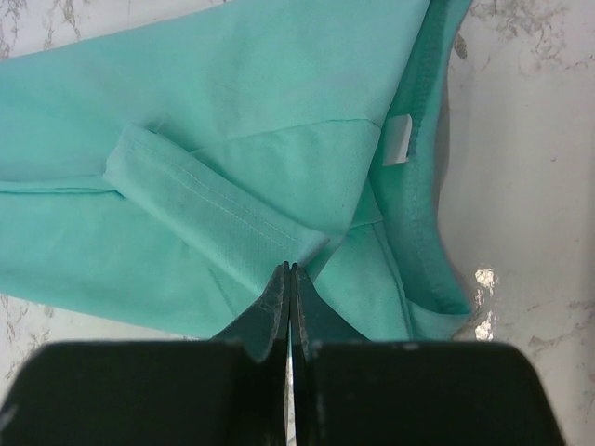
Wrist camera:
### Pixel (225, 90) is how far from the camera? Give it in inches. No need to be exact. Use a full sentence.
Seen from the camera, pixel (225, 90) lies at a depth of 9 in.

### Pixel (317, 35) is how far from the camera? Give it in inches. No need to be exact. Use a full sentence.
Seen from the camera, pixel (317, 35) lies at a depth of 8 in.

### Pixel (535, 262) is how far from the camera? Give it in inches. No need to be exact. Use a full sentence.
Seen from the camera, pixel (535, 262) lies at a depth of 7 in.

